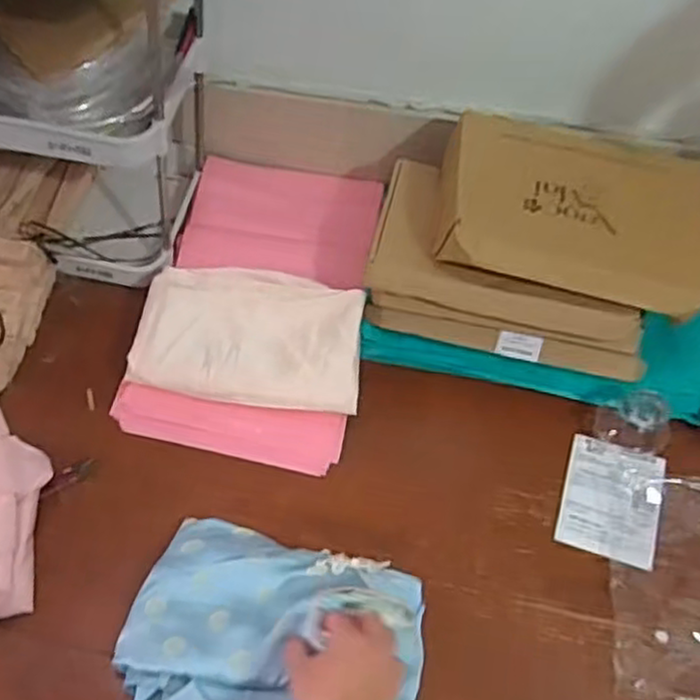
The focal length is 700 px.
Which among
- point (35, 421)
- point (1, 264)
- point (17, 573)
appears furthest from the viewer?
point (1, 264)

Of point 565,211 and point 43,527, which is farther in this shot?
point 565,211

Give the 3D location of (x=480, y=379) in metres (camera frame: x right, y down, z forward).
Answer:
(0.153, 0.048, 0.960)

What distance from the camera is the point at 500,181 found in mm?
958

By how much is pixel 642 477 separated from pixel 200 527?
512 millimetres

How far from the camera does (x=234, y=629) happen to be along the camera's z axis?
0.669m

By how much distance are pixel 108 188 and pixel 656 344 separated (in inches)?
30.52

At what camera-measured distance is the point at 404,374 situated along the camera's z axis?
95.3cm

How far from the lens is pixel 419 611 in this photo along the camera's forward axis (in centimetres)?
72.0

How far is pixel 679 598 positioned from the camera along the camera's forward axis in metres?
0.792

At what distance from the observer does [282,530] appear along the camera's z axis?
0.783m

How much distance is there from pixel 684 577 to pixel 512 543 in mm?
170

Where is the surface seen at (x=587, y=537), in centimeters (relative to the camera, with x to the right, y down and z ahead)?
(25.4, 21.6, 83.6)

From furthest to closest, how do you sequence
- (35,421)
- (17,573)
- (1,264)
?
(1,264) > (35,421) > (17,573)

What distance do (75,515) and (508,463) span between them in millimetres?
516

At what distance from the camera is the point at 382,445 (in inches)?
34.41

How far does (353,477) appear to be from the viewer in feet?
2.766

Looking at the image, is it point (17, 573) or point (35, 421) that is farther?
point (35, 421)

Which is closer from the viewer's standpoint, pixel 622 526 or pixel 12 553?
pixel 12 553

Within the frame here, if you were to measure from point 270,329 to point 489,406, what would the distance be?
0.948ft

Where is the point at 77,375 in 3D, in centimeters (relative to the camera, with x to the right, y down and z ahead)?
(-35.3, 3.1, 87.3)

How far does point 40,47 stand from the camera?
0.820 meters

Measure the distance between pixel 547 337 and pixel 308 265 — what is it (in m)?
0.315
